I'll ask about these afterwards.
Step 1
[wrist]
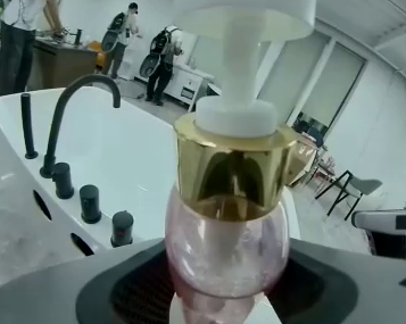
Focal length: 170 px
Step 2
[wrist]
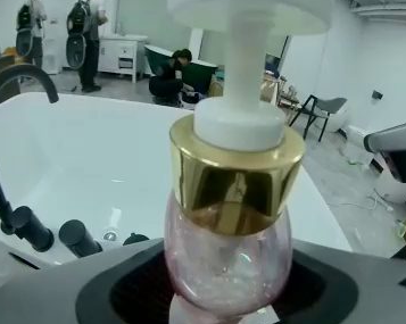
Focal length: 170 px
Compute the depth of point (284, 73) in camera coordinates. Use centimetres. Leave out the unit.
304

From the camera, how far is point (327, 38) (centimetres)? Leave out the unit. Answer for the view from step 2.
246

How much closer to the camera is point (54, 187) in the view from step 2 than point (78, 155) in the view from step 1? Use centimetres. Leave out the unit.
25

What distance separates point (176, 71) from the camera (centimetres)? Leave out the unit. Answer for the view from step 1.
313

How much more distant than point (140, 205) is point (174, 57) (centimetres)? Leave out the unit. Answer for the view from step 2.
119

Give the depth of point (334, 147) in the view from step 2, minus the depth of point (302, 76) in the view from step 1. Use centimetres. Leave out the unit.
-52

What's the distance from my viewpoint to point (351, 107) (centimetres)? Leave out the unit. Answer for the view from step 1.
258

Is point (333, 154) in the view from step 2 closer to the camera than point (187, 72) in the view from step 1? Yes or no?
yes

